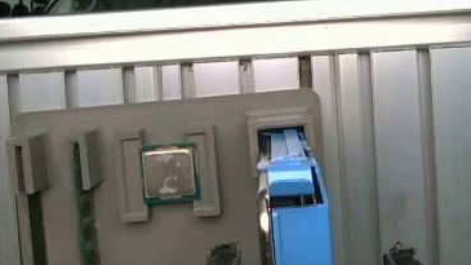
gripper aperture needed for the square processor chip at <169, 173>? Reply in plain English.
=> Approximately 0.035 meters.
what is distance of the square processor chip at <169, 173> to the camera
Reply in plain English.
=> I'd say 0.325 meters.
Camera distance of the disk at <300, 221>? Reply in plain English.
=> Estimated at 0.185 meters.
